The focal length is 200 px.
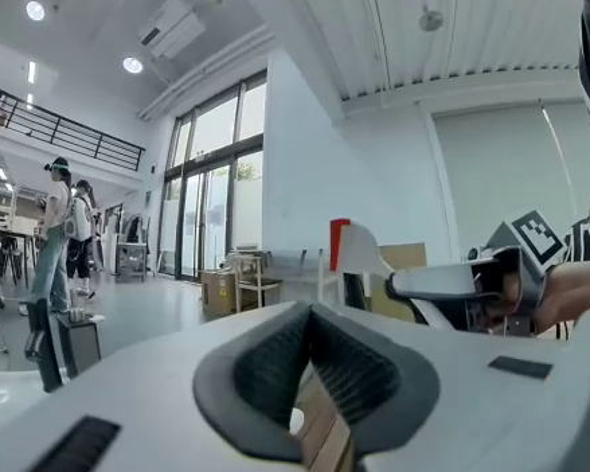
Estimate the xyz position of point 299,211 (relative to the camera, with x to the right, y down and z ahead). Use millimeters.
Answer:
(50, -308, 2574)

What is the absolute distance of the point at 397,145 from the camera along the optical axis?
2.026 metres

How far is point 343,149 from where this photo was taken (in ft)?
7.591

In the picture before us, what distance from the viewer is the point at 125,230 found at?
4.135 meters

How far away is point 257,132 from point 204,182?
1.527 metres

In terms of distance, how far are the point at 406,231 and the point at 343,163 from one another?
1098 mm

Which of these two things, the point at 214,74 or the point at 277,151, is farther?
the point at 214,74

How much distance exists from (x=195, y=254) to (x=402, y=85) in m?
4.449

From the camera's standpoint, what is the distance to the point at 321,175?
2.440m

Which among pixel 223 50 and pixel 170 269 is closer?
pixel 223 50

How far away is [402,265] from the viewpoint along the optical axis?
6.502 feet

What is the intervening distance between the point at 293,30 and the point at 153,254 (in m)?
5.224

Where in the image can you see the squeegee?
(356, 252)

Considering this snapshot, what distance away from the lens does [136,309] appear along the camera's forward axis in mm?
2086

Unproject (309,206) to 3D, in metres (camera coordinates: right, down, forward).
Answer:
(0.184, -0.368, 2.506)

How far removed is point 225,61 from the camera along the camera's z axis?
3.166m

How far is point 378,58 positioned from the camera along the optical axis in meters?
1.460

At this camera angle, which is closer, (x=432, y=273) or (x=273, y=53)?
(x=432, y=273)
